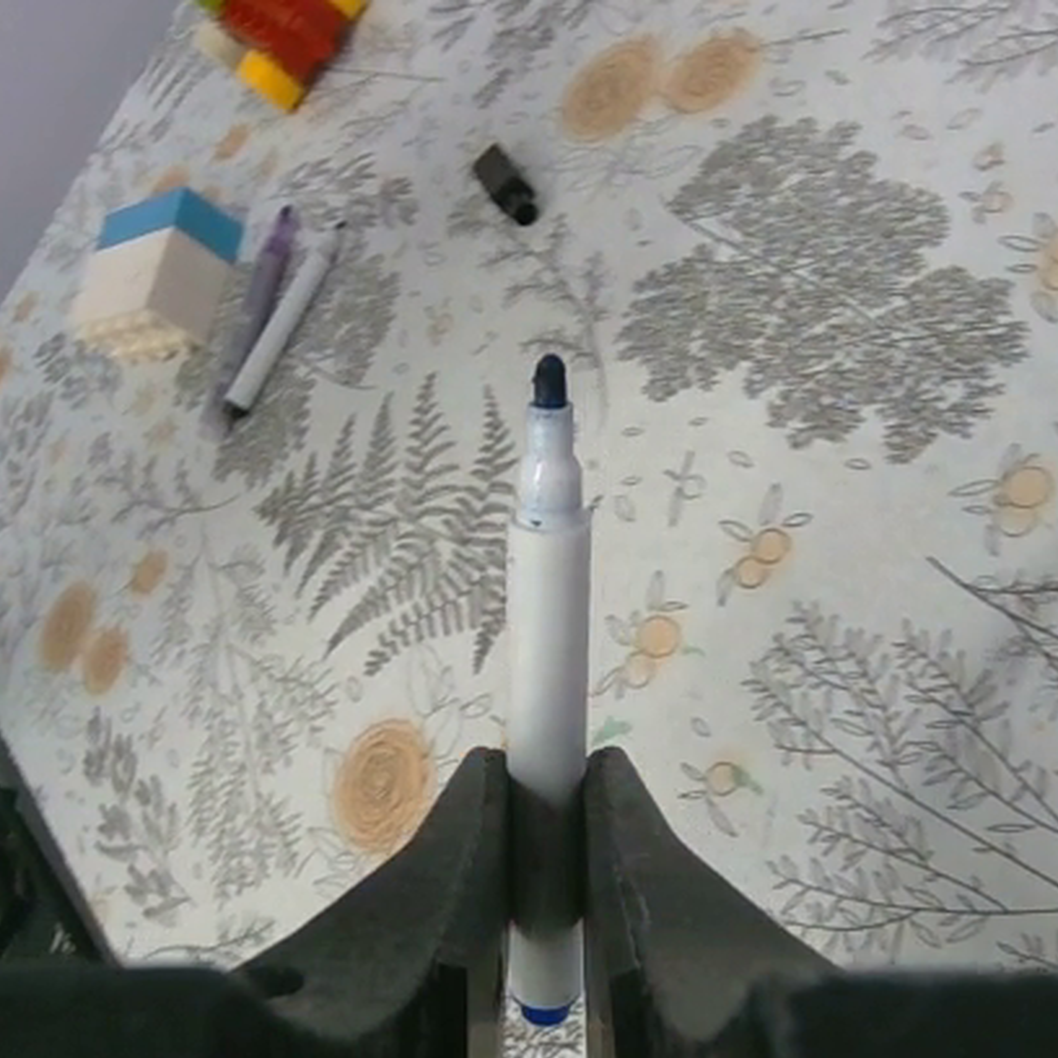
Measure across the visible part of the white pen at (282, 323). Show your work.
Real span ≈ 8.5 cm
Edges: (231, 413), (340, 224)
Span in pixels = √((340 − 231)² + (413 − 224)²) = 218 px
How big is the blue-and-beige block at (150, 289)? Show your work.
Real span ≈ 8.0 cm
Edges: (125, 361), (186, 190)
Span in pixels = √((186 − 125)² + (361 − 190)²) = 182 px
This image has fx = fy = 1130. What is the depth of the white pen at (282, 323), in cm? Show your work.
Distance = focal length × real span / span in pixels = 1130 × 8.5 / 218 = 44.1 cm
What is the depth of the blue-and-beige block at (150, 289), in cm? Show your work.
Distance = focal length × real span / span in pixels = 1130 × 8.0 / 182 = 49.7 cm
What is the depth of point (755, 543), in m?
0.279
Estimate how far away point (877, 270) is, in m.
0.283
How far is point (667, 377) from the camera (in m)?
0.314
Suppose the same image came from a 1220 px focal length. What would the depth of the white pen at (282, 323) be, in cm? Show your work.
Distance = focal length × real span / span in pixels = 1220 × 8.5 / 218 = 47.6 cm
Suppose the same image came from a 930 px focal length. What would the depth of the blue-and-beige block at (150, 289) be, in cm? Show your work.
Distance = focal length × real span / span in pixels = 930 × 8.0 / 182 = 40.9 cm
